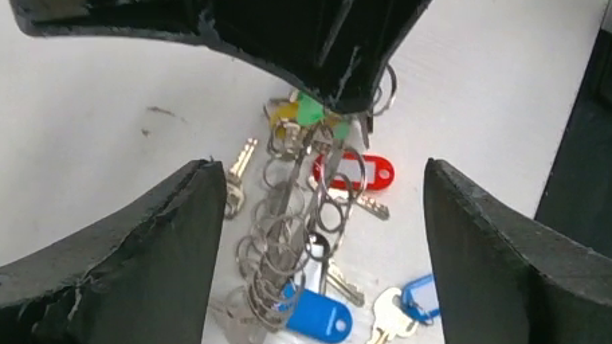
[request] Alignment check: must the red-tagged key at (380,169) move left or right in the picture to be in line with the fixed gripper?
[reply] Left.
[request] which direction should the gripper slide sideways so it gets farther from the blue-tagged key at (420,293)?
[reply] Left.
[request] The blue-tagged key at (420,293) stays where it is. Does the red-tagged key at (380,169) need to move up or down in the image to get there?
[reply] Down.
